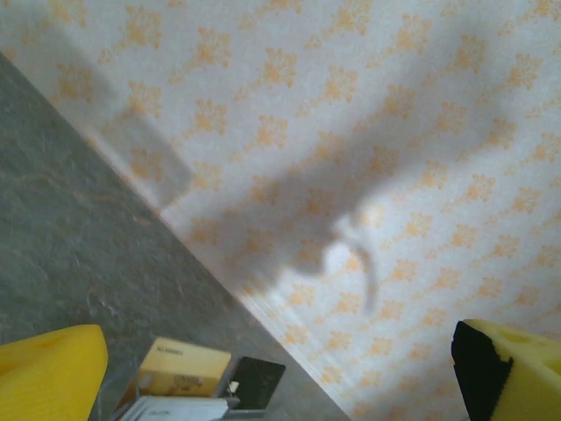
[request] The spot at pixel <554, 154> is how far from the camera (inches)?
[reply] 22.9 in
[request] Between the spot at pixel <536, 345> and the spot at pixel <44, 328>, which is further from where the shot was taken?
[reply] the spot at pixel <44, 328>
[request] How far is the spot at pixel <541, 267> from where the picture was taken (inches)?
[reply] 26.5 in
[request] In the actual world, the spot at pixel <536, 345> is how far from the spot at pixel <247, 81> (inches)?
[reply] 19.1 in
[request] Report the depth value at the spot at pixel <503, 338>. [inches]
[reply] 3.1 in
[request] The spot at pixel <264, 235> — depth (inches)?
[reply] 23.4 in
[request] What's the depth of the spot at pixel <247, 81> in this frame (inches)?
[reply] 19.5 in
